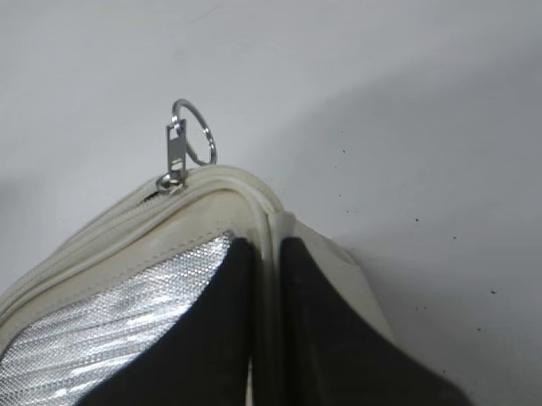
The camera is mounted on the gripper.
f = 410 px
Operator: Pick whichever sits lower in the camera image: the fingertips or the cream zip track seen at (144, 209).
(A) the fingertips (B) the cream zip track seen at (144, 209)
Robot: A
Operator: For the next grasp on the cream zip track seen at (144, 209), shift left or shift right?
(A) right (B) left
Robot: B
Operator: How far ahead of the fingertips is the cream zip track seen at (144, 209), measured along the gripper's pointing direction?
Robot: 1.8 cm
